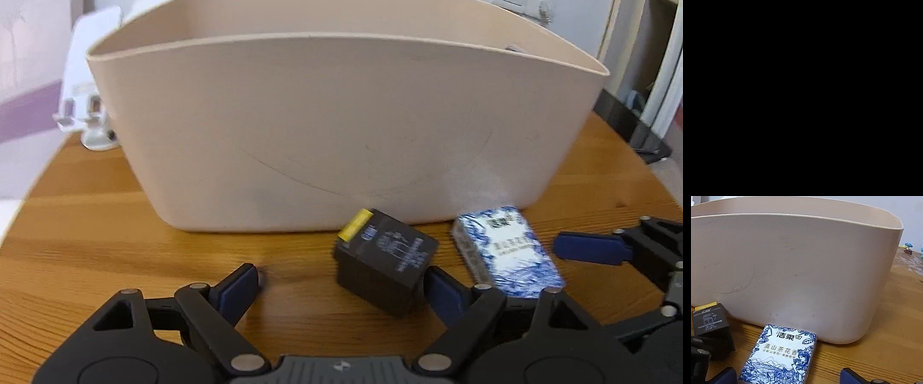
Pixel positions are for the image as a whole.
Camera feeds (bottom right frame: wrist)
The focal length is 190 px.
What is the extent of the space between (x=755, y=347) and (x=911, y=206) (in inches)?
22.11

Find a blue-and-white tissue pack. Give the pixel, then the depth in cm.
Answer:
[780, 363], 13.8 cm

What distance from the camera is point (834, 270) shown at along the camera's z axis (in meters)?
0.13

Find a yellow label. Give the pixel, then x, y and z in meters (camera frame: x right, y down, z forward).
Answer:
(706, 306), at (-0.098, 0.014, 0.176)

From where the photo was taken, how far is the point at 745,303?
0.573 feet

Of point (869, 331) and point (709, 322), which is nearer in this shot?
point (709, 322)

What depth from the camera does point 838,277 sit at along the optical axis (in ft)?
0.45

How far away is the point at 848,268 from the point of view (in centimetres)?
13.2

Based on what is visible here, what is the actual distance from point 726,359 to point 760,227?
4.67 inches

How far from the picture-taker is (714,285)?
17.3 centimetres

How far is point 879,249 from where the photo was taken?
124 mm

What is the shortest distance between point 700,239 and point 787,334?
11.1 cm

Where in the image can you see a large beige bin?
(776, 259)

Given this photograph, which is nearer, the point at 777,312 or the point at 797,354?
the point at 797,354

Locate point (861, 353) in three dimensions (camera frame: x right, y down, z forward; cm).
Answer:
(5.5, 6.0, 18.1)

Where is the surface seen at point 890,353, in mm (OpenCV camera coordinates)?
(87, 62, 183)

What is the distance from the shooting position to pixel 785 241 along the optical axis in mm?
129

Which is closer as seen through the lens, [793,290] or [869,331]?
[793,290]

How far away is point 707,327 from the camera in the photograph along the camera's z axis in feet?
0.50

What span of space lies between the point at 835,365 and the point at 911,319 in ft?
0.45
